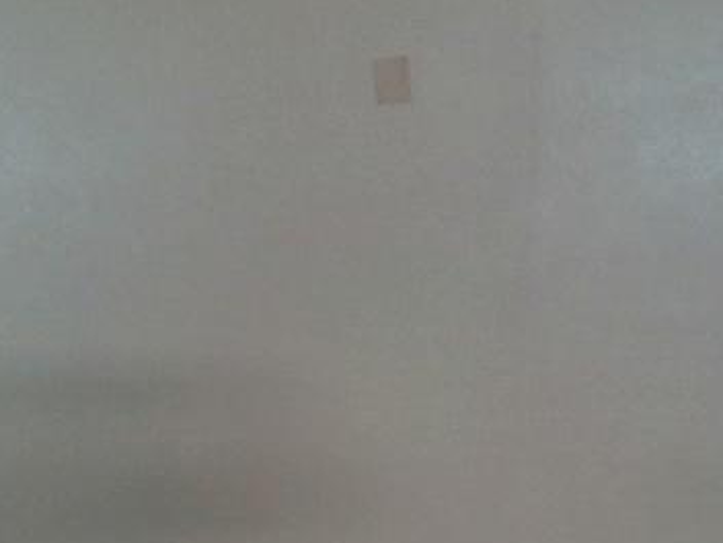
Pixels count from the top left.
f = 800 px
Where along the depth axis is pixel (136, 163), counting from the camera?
It's roughly 549 mm from the lens.
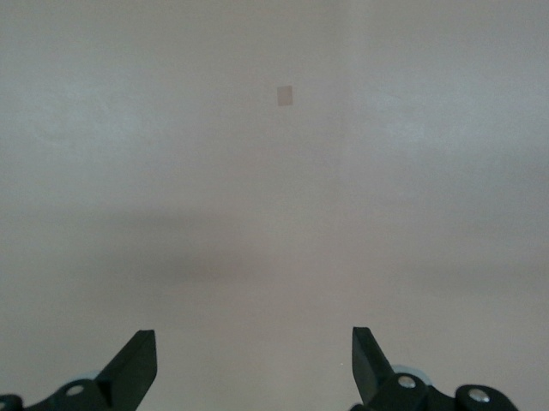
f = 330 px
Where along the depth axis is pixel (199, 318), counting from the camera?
It's roughly 584 mm from the lens.
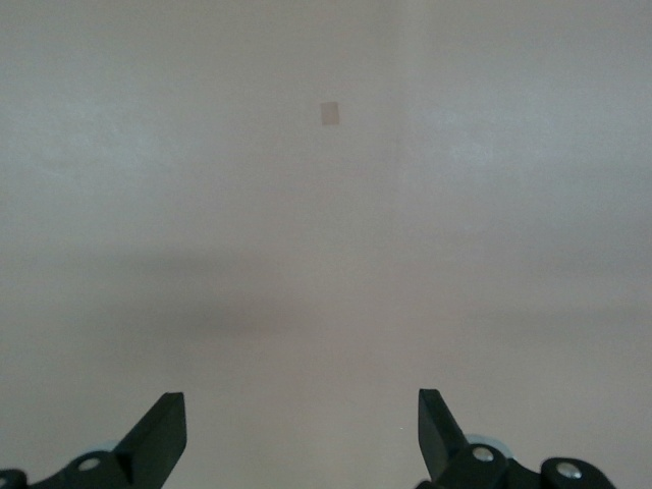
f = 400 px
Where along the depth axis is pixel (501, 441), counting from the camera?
It's roughly 596 mm from the lens.
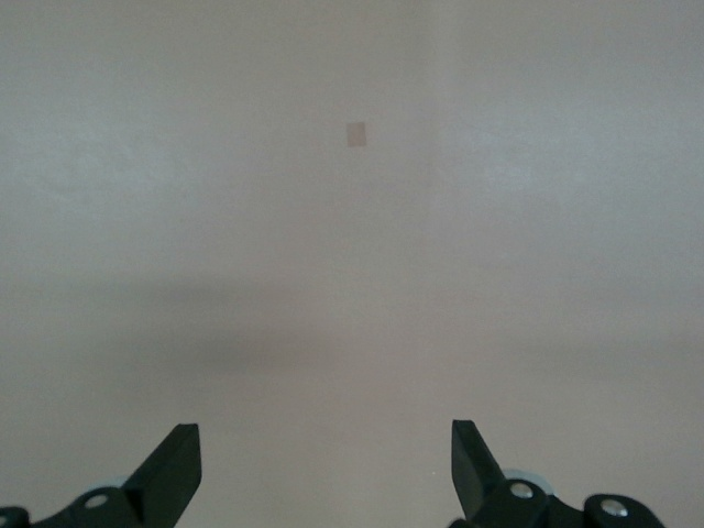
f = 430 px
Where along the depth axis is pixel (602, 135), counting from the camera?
It's roughly 529 mm from the lens.
